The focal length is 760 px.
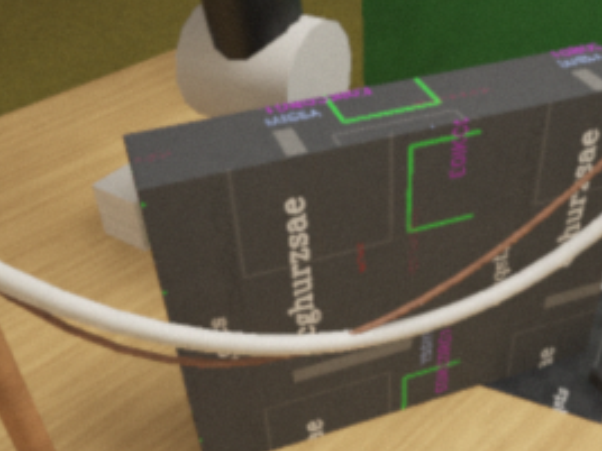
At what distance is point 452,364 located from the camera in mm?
503

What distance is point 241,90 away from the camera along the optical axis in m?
0.500

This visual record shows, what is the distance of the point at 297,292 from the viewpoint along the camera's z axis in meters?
0.423

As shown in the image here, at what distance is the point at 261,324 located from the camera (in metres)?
0.428

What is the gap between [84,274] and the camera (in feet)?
2.166

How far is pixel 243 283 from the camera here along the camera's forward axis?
0.408 meters

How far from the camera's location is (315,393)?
0.476m
